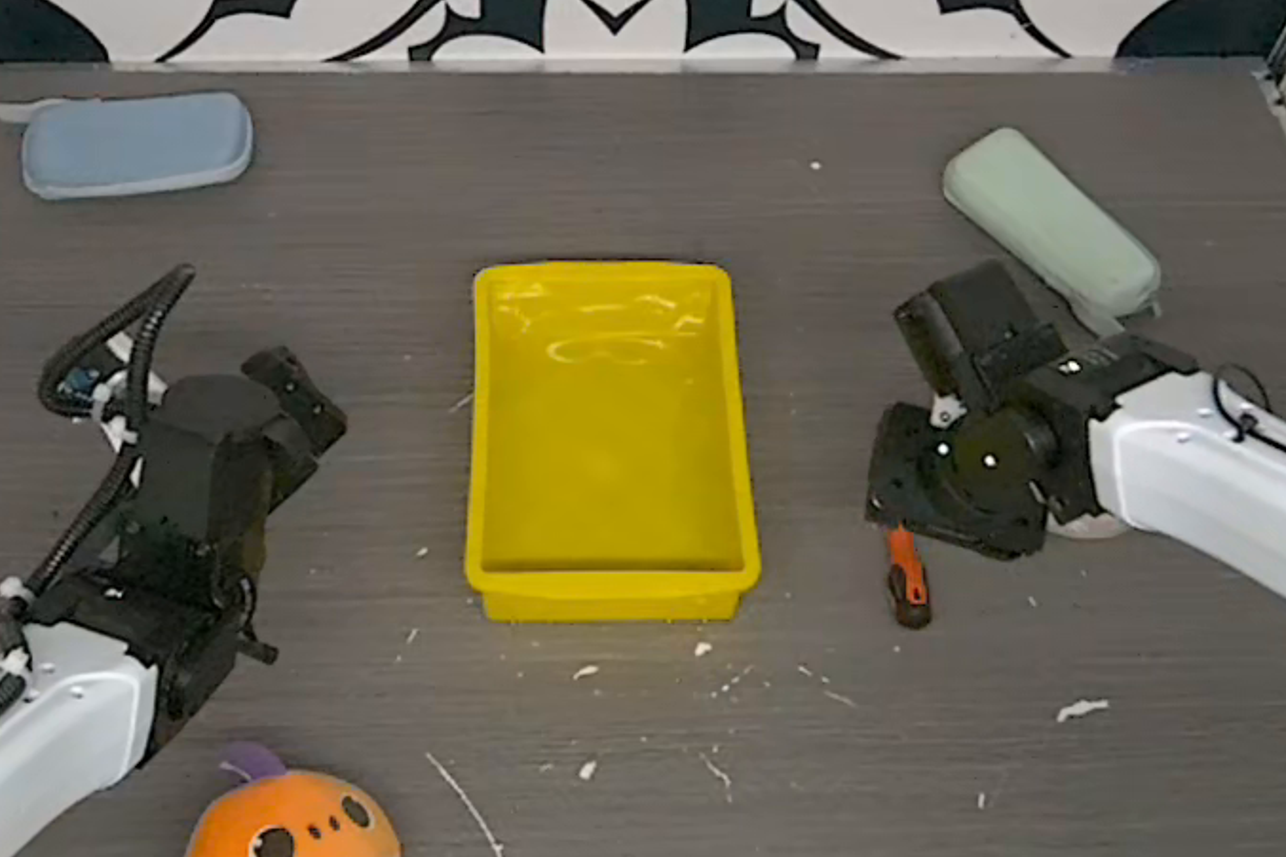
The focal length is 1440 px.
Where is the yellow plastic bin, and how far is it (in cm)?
(610, 476), 99.3 cm
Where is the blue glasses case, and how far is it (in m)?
(133, 143), 1.146 m
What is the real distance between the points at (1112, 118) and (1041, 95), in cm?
6.2
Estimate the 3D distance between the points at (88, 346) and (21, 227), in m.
0.465
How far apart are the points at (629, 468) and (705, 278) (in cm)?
14.3
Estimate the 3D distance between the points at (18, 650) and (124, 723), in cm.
5.4
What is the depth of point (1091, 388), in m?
0.653
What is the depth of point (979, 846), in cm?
84.1
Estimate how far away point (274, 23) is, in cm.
124.5
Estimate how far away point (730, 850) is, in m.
0.838
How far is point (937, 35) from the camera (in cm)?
125.9
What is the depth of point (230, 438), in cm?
67.6
